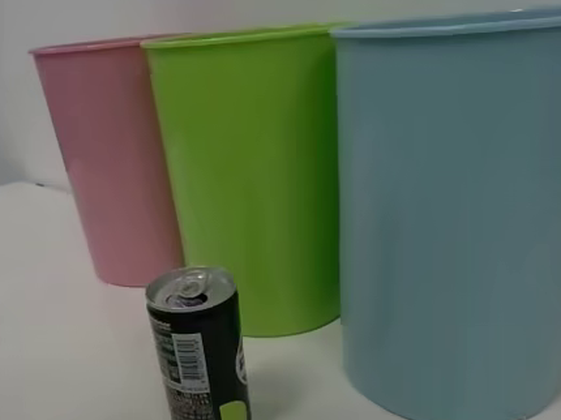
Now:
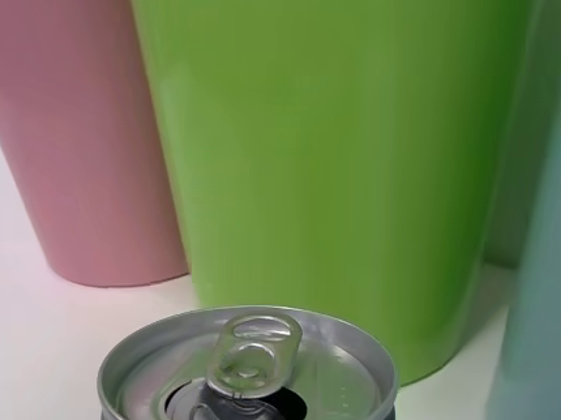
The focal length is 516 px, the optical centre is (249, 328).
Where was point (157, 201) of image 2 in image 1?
[167, 234]
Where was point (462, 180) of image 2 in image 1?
[314, 222]
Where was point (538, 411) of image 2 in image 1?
[339, 325]
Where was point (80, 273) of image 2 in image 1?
[117, 278]
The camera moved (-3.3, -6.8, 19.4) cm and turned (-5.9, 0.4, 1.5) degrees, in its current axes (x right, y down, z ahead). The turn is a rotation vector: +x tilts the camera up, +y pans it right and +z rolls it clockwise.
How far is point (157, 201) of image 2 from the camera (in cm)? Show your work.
Match in image 1: (167, 234)
Lens distortion: small
Corrected for the turn = (167, 234) rotated by (5.9, -0.4, -1.5) degrees = (158, 180)
Shift in y = 180 − 201 = -21 px
Pixels from centre = 180 − 328 = -148 px
Depth = (focal length × move down − pixels from centre × move ahead) ÷ shift = (516 × (-6.8) − (-148) × 19.4) ÷ (-21) = (-3508.8 − (-2871.2)) ÷ (-21) = -637.6 ÷ (-21) = 30.4 cm
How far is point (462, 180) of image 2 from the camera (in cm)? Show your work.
Match in image 1: (314, 222)
Lens distortion: small
Corrected for the turn = (314, 222) rotated by (5.9, -0.4, -1.5) degrees = (308, 164)
Shift in x = 308 − 462 = -154 px
Pixels from centre = 308 − 249 = 59 px
Depth = (focal length × move right − pixels from centre × move ahead) ÷ shift = (516 × (-3.3) − 59 × 19.4) ÷ (-154) = (-1702.8 − 1144.6) ÷ (-154) = -2847.4 ÷ (-154) = 18.5 cm
